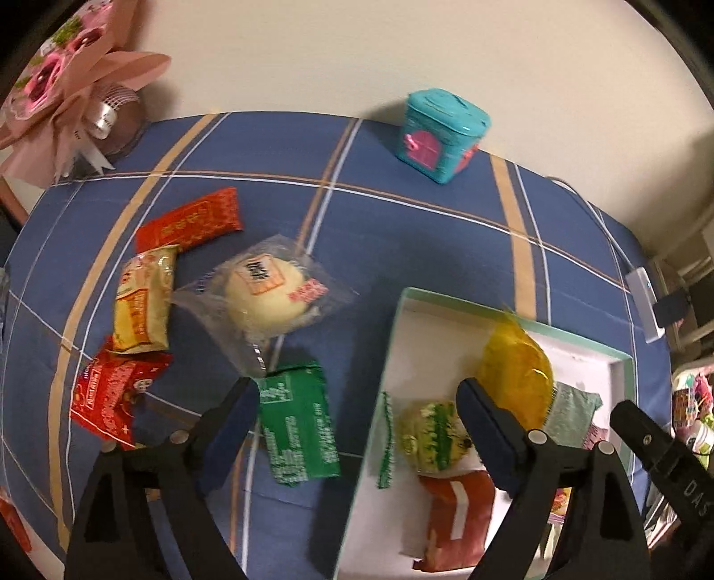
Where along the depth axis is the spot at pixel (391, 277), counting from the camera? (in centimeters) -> Around 21.7 centimeters.
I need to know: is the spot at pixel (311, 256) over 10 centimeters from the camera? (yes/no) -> Yes.
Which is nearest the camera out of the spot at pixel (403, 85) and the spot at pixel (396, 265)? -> The spot at pixel (396, 265).
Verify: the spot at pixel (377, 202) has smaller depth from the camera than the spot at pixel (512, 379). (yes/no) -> No.
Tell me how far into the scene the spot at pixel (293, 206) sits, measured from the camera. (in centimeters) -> Around 23.5 centimeters.
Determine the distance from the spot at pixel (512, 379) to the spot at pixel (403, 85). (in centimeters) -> Around 34.5 centimeters.
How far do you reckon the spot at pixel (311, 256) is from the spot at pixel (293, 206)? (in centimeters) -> Around 5.9 centimeters.
